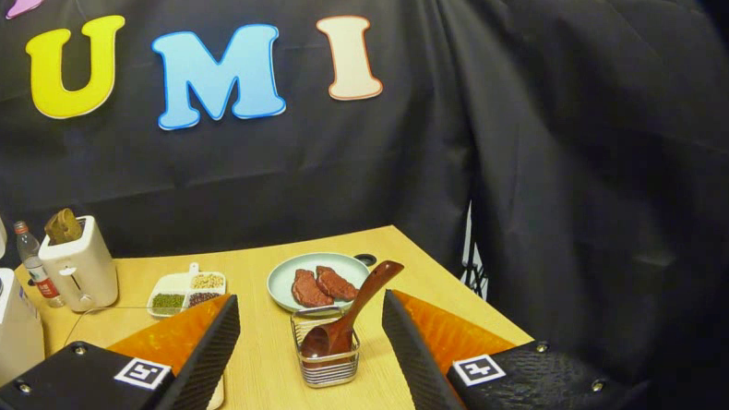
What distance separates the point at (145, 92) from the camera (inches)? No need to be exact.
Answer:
Close to 21 in.
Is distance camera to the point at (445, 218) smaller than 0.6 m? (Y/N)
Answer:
N
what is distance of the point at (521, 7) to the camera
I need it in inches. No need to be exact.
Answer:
I'd estimate 24 in.
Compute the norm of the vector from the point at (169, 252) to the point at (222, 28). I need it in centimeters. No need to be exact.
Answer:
Estimated: 72 cm.
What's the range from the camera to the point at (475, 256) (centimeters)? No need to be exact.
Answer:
Estimated at 104 cm.
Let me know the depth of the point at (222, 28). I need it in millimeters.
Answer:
Roughly 583 mm.
